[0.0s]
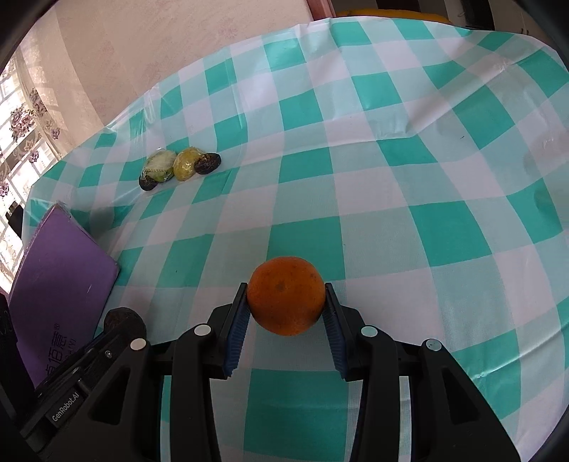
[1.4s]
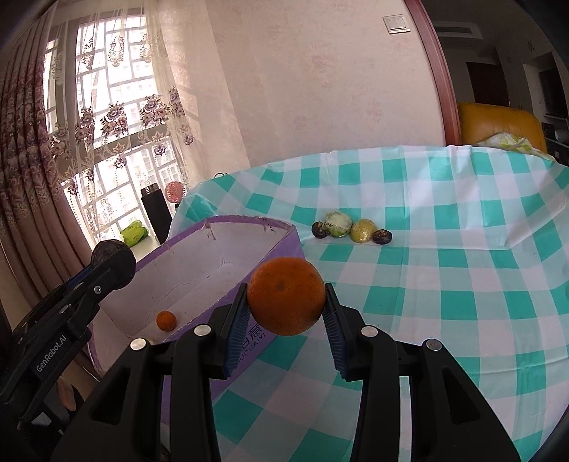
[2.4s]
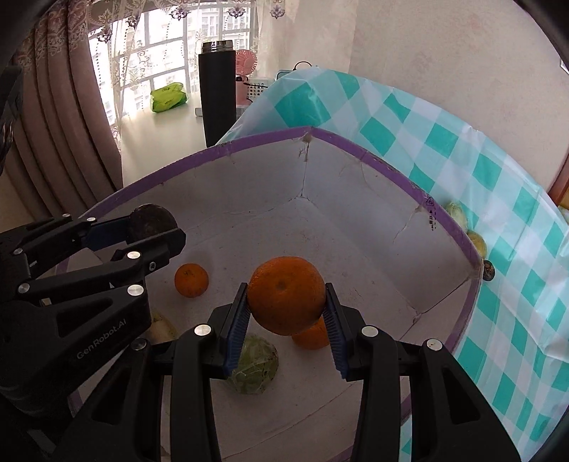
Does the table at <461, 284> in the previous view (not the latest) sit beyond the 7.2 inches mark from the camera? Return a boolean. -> true
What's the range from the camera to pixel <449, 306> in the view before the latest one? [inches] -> 8.9
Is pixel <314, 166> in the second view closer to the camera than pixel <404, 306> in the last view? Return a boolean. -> false
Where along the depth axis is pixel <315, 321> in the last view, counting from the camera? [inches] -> 4.0
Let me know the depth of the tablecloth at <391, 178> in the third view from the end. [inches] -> 7.0
